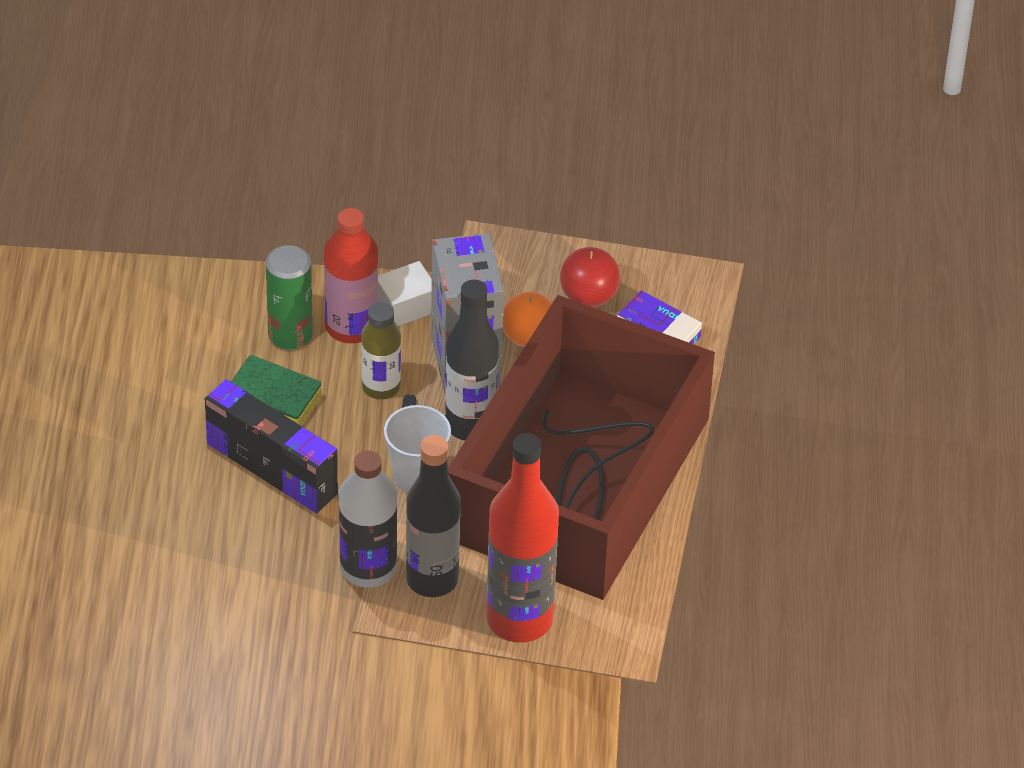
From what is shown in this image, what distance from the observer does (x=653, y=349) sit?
465.8cm

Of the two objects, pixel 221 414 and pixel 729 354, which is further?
pixel 729 354

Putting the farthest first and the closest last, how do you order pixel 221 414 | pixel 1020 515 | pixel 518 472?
pixel 1020 515 > pixel 221 414 > pixel 518 472

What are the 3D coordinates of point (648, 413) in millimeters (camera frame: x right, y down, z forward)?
(161, 35, 4724)

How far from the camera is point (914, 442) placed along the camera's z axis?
580.9 centimetres

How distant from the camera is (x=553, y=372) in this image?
186.55 inches

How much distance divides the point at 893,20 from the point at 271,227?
107.9cm

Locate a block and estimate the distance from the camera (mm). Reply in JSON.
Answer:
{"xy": [406, 292], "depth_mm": 4790}

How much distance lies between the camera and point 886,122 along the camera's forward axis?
20.453 feet

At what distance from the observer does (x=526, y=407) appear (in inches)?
184.27

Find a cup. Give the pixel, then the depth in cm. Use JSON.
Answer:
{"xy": [408, 439], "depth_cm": 464.7}

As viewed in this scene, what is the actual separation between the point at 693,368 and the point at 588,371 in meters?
0.171

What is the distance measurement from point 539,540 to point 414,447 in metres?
0.335

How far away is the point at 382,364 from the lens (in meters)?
4.688

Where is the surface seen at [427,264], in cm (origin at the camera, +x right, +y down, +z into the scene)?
(-12.7, -17.9, 601.5)

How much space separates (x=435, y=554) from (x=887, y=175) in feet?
6.145

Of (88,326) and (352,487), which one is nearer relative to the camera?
(352,487)

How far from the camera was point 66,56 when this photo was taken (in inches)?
247.46

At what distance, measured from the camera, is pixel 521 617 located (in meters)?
4.467
